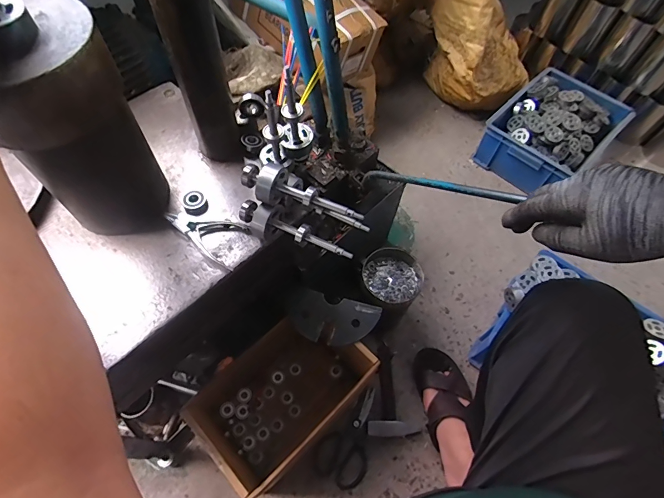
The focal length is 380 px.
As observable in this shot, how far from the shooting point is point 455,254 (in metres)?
1.075

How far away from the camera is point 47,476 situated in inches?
6.23

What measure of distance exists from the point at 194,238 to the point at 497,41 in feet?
4.304

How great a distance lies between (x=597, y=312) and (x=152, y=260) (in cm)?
56.5

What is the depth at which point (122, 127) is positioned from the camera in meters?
0.448

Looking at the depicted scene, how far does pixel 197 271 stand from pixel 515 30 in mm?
1487

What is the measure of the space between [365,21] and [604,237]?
36.28 inches

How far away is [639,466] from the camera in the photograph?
15.34 inches

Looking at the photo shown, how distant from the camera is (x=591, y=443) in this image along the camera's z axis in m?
0.406

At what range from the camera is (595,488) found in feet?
1.336

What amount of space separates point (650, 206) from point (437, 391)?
0.639 meters

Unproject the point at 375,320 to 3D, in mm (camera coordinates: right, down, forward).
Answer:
(84, 140, 743)

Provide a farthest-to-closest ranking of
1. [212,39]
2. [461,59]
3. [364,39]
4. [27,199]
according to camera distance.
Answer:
[461,59], [364,39], [27,199], [212,39]

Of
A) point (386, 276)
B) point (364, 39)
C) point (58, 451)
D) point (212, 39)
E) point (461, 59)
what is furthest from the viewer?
point (461, 59)

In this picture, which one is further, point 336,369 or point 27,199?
point 336,369

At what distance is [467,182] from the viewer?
4.121 feet

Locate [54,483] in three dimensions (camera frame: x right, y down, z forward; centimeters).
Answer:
(-11.6, 9.8, 15.9)

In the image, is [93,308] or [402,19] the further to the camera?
[402,19]

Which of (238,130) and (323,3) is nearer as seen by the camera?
(323,3)

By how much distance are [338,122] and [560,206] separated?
40.6 cm

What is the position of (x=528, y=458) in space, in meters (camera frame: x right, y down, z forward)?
(0.229, 0.243, 0.444)

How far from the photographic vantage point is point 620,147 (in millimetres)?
1387

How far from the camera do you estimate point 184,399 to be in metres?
0.804
